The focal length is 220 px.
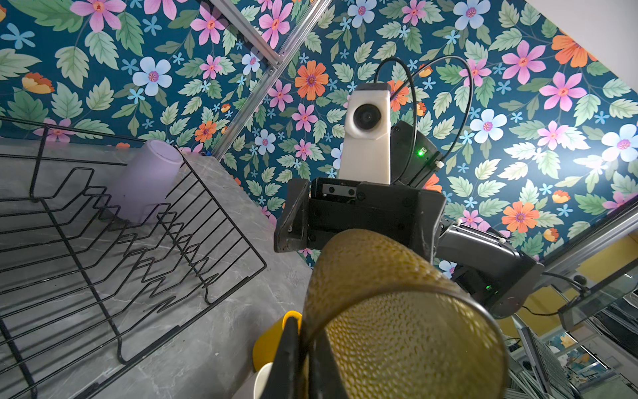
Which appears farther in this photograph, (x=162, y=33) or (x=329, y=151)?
(x=329, y=151)

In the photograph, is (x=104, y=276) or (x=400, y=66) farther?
(x=400, y=66)

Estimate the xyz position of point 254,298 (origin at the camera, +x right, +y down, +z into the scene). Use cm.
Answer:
(-12.2, 21.1, 51.9)

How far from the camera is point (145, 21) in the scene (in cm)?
42.7

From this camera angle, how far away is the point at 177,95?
59.4cm

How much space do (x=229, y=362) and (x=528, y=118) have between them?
921 mm

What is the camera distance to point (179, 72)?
0.552m

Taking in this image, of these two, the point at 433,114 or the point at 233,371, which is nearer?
the point at 233,371

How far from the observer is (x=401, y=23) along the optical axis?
0.674 metres

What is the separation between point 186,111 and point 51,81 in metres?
0.286

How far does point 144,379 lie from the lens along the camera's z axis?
29.3 cm

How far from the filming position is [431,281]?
0.240 ft

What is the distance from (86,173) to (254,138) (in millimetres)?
517

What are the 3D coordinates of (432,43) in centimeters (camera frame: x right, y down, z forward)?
(37.5, -44.0, 65.8)

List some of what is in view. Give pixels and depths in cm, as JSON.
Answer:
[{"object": "lilac tumbler", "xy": [145, 180], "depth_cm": 37.5}]

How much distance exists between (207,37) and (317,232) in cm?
57.3

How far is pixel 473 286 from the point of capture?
1.309ft

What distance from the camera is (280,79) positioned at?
0.802m
